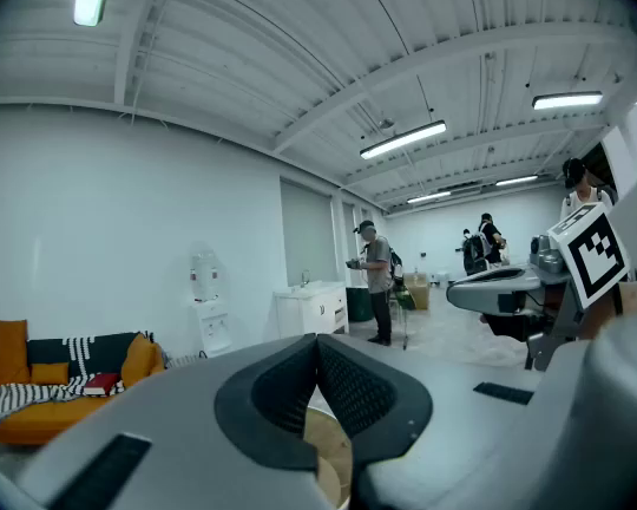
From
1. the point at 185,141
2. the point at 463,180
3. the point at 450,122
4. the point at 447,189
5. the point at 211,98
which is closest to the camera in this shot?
the point at 211,98

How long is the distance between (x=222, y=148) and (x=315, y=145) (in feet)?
4.591

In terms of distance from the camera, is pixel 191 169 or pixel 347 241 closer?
pixel 191 169

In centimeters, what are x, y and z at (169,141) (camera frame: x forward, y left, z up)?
(136.7, 162.3, 123.9)

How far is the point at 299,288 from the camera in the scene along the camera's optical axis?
2.476 meters

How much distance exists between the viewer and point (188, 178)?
155.9 centimetres

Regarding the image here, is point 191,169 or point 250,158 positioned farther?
point 250,158

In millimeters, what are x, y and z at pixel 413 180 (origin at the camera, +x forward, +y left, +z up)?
(3941, -2379, 1854)

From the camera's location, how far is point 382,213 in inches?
211.62

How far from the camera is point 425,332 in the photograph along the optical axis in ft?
7.472

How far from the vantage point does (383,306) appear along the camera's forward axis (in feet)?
7.098

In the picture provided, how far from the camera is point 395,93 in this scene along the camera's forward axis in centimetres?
152.8

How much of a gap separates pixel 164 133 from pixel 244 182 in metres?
1.135

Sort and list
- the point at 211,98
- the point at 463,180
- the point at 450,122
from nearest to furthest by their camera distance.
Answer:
the point at 211,98
the point at 450,122
the point at 463,180

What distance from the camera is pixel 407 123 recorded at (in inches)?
79.72

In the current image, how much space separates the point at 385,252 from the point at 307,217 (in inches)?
61.57

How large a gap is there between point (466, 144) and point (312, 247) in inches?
130.20

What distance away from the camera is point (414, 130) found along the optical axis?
180.3 centimetres

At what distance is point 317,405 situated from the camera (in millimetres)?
1215

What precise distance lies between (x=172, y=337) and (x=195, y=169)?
176.7cm

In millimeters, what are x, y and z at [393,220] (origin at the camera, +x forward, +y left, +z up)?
(5372, -2390, 1100)

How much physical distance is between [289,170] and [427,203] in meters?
4.139
